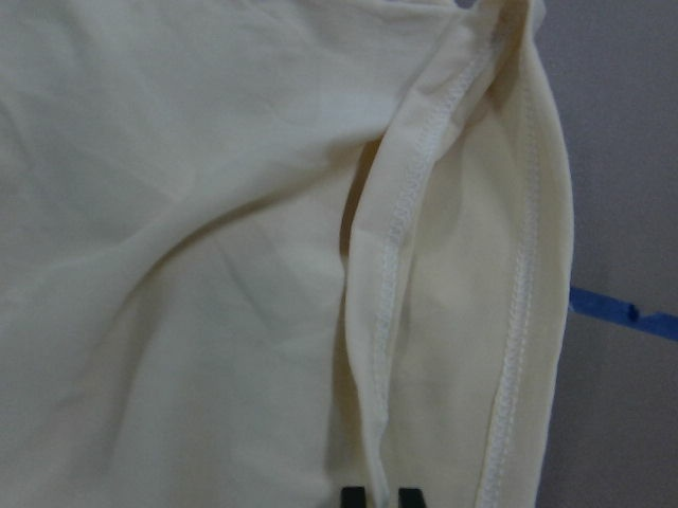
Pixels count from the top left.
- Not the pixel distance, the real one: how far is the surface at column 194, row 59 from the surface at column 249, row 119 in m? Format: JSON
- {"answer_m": 0.033}
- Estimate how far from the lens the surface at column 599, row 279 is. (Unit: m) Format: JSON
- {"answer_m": 0.201}
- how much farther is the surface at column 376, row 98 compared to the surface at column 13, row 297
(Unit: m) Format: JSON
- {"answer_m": 0.038}
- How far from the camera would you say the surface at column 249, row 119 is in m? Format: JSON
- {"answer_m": 0.189}
